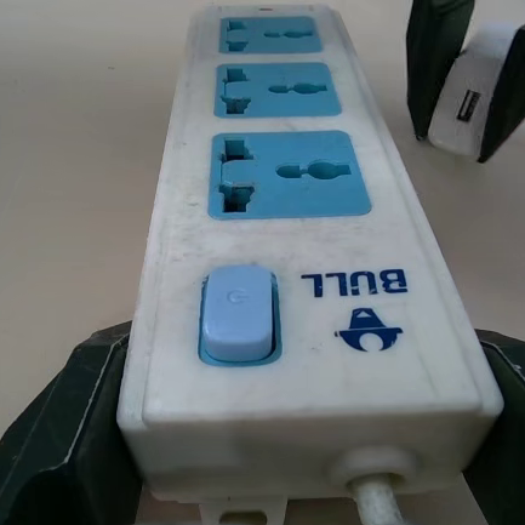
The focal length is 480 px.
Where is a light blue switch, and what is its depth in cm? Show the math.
Pixel: (238, 312)
Edges: (203, 314), (273, 314)
Size in pixels = 273 − 203 = 70 px
True size ≈ 1.0 cm
Depth = focal length × true size ÷ size in pixels = 480 × 1.0 ÷ 70 = 6.9 cm
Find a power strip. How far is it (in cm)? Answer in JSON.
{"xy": [307, 360], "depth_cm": 6.8}
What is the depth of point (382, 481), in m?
0.07
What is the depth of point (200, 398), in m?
0.06
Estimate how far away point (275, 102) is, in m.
0.12
